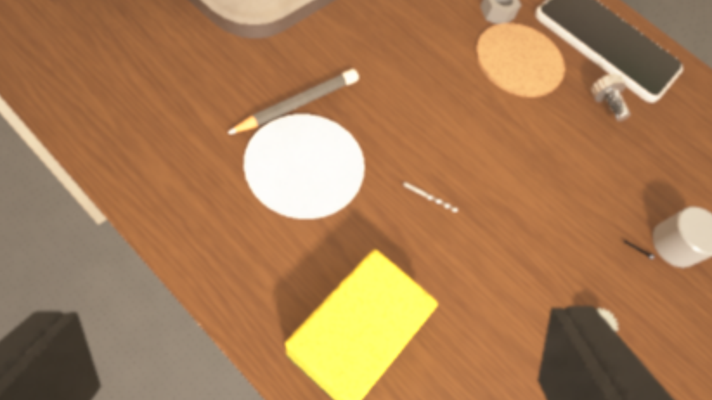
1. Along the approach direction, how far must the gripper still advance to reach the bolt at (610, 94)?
373 millimeters or so.
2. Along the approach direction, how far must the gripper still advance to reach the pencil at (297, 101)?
322 millimeters or so.
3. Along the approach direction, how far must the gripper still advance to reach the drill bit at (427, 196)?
279 millimeters or so.
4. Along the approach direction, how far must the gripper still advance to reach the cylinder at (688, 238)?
251 millimeters or so.
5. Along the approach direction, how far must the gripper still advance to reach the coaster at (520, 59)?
407 millimeters or so.
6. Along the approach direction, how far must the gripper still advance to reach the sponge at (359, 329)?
162 millimeters or so.
